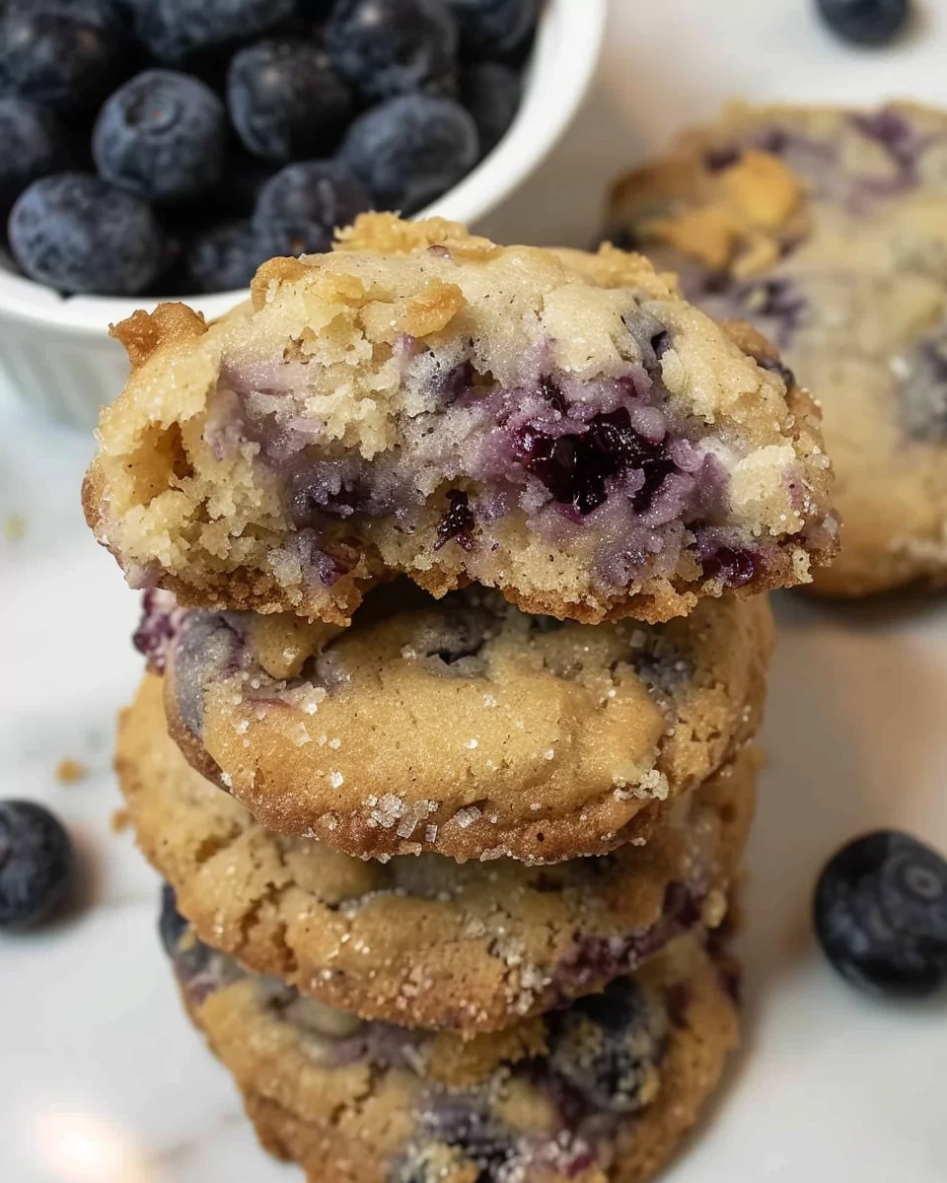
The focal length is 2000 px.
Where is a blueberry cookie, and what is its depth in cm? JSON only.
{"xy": [457, 439], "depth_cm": 18.7}
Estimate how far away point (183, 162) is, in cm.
26.5
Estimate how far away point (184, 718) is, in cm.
20.4
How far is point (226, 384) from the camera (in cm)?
18.3
